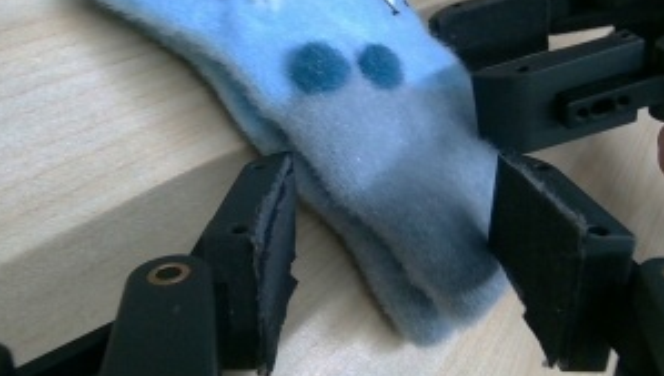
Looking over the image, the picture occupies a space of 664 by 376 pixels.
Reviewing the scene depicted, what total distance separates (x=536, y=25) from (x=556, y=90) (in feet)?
0.177

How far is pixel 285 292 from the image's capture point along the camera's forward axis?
88 millimetres

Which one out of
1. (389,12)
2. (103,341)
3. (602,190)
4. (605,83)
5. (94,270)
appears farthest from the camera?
(602,190)

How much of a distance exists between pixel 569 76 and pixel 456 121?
0.030 m

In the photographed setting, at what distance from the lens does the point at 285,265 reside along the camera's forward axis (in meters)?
0.088

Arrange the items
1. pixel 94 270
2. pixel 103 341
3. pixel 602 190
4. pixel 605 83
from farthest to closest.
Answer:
pixel 602 190, pixel 605 83, pixel 94 270, pixel 103 341

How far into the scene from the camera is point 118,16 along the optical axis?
10.9 cm

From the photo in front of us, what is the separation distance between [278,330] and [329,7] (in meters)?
0.080

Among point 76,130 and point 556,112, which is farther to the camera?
point 556,112

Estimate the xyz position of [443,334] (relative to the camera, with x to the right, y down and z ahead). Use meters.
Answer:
(0.027, 0.035, 0.117)

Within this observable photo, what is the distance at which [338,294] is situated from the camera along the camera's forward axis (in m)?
0.119

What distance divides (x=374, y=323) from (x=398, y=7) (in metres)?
0.088

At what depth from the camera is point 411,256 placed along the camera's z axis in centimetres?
11.1

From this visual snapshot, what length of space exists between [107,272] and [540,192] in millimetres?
78

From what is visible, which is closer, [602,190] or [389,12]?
[389,12]

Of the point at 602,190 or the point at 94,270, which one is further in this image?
the point at 602,190

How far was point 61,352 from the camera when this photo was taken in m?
0.064

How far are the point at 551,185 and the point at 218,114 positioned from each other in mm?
76

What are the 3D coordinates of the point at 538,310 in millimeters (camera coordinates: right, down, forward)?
(35, 21, 81)

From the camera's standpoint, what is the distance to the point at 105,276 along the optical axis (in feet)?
0.300

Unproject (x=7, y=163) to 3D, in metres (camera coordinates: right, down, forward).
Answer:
(-0.058, -0.004, 0.088)

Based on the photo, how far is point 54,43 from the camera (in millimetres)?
99

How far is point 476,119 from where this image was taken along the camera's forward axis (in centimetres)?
13.4
